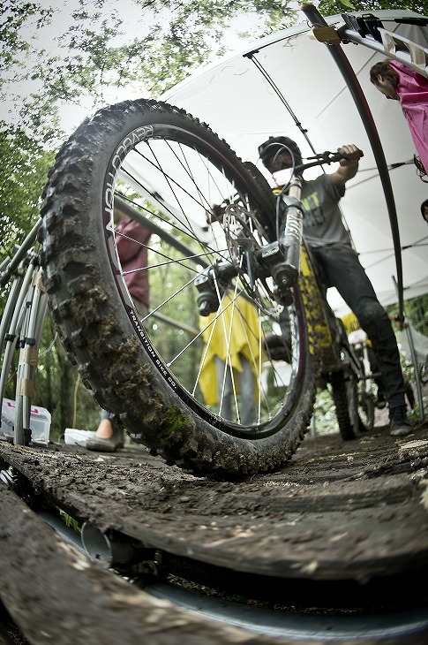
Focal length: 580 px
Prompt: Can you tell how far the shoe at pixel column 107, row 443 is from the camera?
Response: about 10.4 ft

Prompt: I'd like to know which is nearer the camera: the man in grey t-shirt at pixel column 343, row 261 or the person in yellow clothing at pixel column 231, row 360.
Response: the man in grey t-shirt

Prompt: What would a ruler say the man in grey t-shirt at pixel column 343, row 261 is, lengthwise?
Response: about 6.1 ft

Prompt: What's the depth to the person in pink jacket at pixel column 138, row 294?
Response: about 12.7 ft

